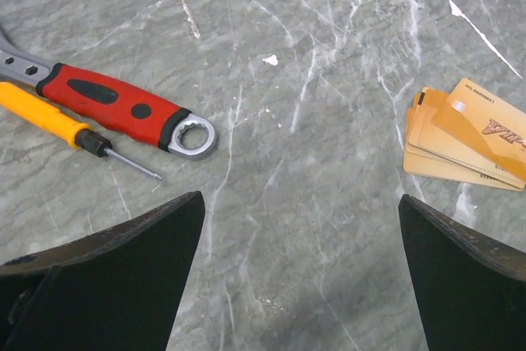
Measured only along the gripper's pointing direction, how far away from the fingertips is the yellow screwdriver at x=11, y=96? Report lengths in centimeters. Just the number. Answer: 10
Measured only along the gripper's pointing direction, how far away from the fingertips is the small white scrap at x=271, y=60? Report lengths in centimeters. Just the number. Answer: 16
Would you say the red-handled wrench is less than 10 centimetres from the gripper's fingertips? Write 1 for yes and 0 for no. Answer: 0
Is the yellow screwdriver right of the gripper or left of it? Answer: left
